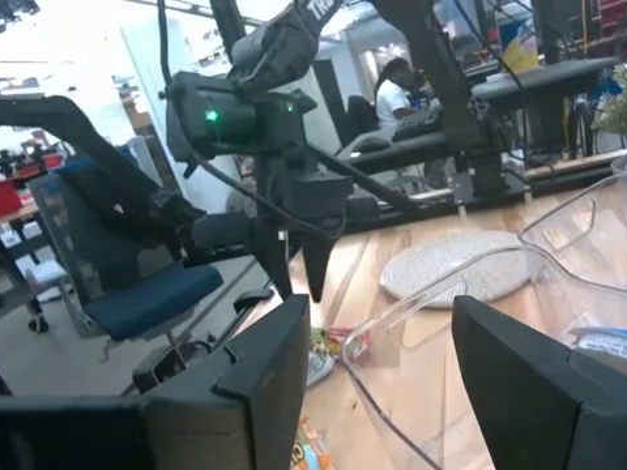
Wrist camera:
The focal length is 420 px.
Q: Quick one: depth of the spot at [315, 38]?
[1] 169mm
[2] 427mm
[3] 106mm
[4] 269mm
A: 2
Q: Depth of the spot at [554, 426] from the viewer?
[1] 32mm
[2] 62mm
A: 2
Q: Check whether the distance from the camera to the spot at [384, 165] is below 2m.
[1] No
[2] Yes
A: 2
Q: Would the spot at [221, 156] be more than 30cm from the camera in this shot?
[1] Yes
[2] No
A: 1
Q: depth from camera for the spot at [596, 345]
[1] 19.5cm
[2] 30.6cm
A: 2
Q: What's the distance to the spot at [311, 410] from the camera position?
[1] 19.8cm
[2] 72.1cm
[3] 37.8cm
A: 3
